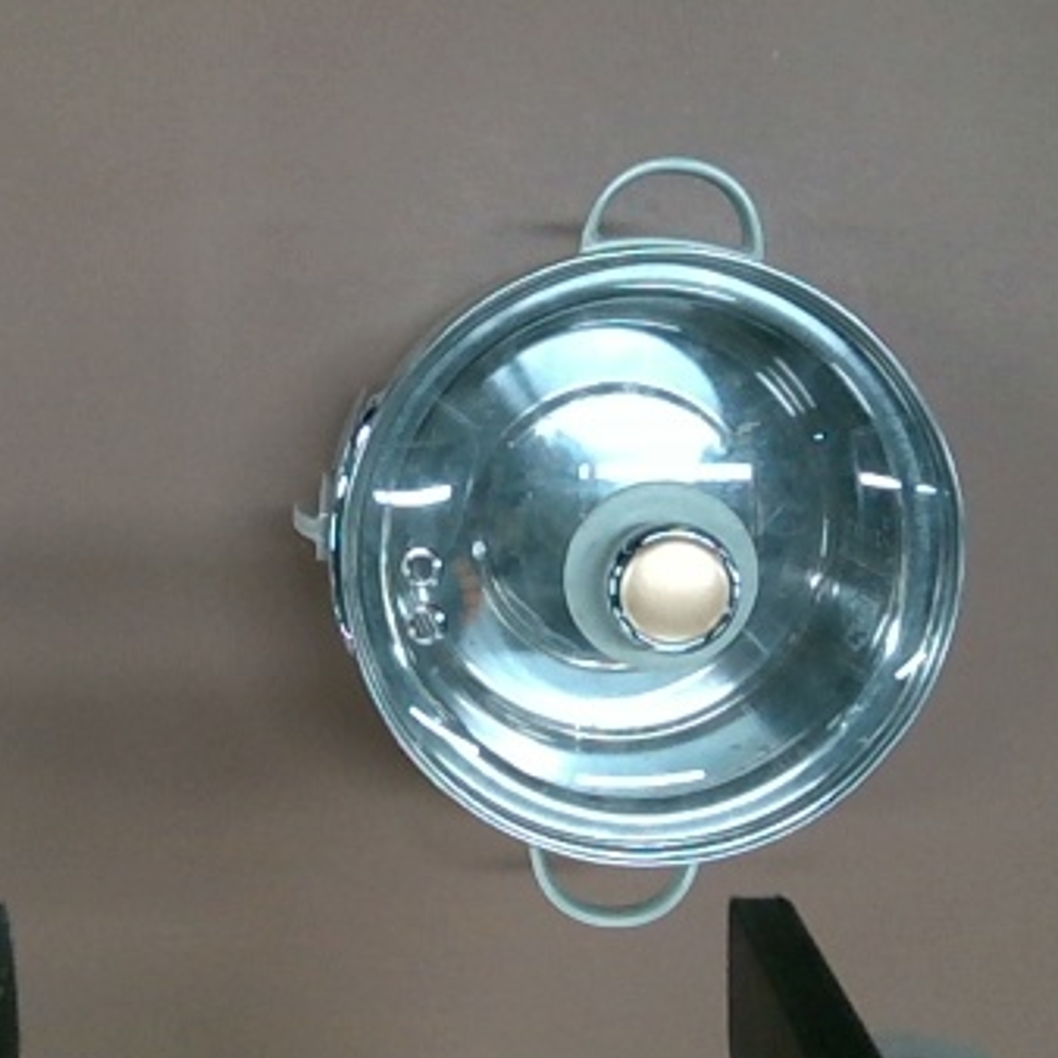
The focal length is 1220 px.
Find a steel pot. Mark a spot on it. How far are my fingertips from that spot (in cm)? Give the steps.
Where the fingertips would meet: pixel (372, 921), depth: about 16.4 cm
Steel pot: pixel (636, 530), depth: about 43.5 cm
Ahead = object depth - fingertip depth = 43.5 - 16.4 = 27.1 cm
Right of the fingertips: about 7.7 cm
Down from the fingertips: about -4.2 cm
Straight-line distance = sqrt(ahead^2 + right^2 + down^2) = sqrt(27.1^2 + 7.7^2 + (-4.2)^2) = 28.5 cm
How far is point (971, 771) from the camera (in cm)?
61.2
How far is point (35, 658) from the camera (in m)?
0.606
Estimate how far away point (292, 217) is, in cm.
58.6
